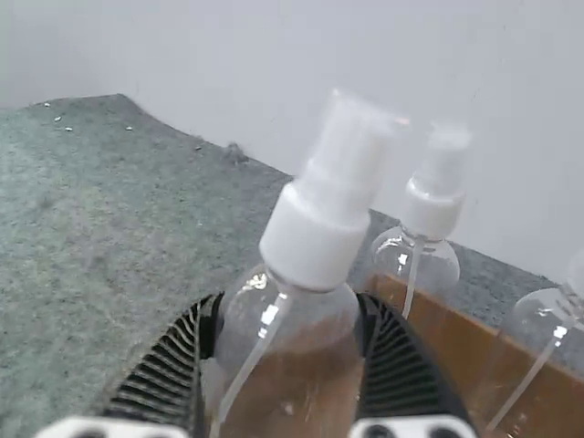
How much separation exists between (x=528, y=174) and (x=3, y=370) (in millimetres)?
381

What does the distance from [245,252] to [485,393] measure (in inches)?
7.64

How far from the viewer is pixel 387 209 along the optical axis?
421 mm

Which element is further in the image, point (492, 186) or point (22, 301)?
point (492, 186)

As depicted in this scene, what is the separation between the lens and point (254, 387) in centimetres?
10.1

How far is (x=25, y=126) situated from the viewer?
0.494 meters

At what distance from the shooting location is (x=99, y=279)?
0.925ft

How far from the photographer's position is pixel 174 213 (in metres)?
0.368

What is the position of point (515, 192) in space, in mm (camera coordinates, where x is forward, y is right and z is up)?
(349, 181, 23)

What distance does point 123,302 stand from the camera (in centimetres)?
26.6

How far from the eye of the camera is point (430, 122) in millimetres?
367

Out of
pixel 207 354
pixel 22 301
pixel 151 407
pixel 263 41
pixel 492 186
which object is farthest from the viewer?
pixel 263 41

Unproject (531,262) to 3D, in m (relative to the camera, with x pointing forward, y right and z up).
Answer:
(0.361, 0.201, -0.037)

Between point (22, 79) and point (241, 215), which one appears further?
point (22, 79)

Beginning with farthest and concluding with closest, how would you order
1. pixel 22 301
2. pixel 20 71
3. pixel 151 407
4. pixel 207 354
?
1. pixel 20 71
2. pixel 22 301
3. pixel 207 354
4. pixel 151 407

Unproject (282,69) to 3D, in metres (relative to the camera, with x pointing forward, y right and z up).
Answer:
(0.433, -0.020, 0.158)

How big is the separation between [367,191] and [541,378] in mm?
164

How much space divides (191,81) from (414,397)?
1.655ft

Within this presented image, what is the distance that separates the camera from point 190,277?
0.296 metres

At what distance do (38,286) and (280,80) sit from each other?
0.974ft

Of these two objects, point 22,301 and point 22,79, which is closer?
point 22,301

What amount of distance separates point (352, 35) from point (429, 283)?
0.914ft

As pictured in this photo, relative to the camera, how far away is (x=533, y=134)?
327 millimetres
